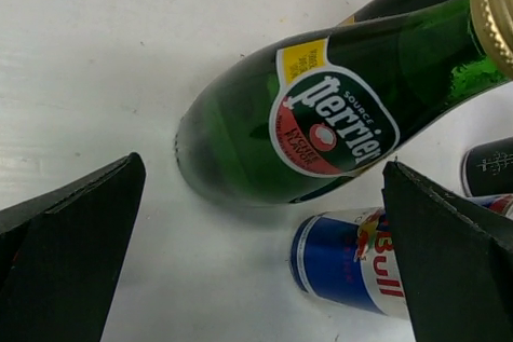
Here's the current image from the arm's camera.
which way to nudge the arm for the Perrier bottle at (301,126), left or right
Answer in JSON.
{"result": "right"}
